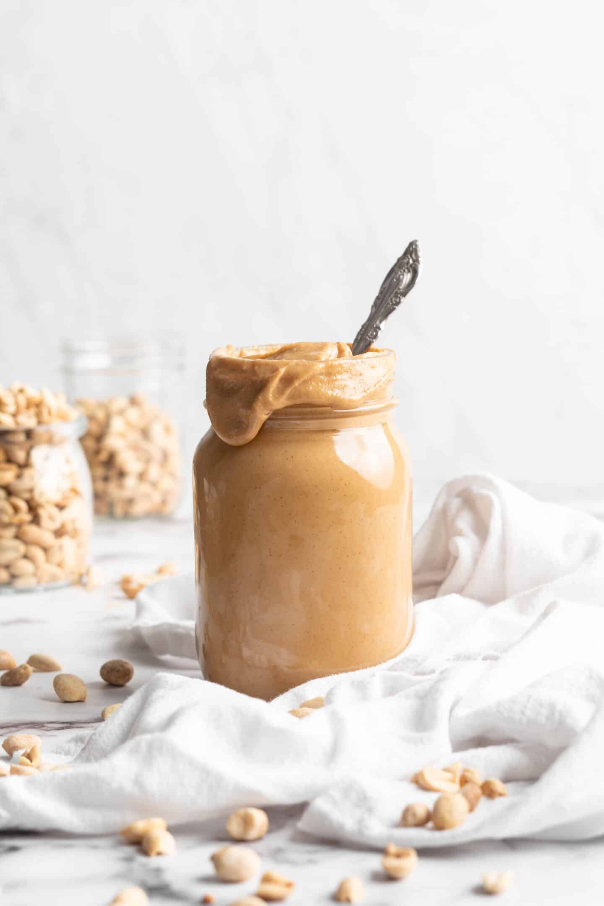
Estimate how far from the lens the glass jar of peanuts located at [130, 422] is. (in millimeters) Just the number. 1032
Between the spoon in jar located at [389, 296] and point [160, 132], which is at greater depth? point [160, 132]
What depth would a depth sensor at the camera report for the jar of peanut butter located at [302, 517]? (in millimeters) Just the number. 656
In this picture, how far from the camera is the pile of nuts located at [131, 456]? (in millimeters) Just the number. 1024
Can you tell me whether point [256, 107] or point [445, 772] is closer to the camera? point [445, 772]
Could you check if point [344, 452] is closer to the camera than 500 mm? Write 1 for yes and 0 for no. 0
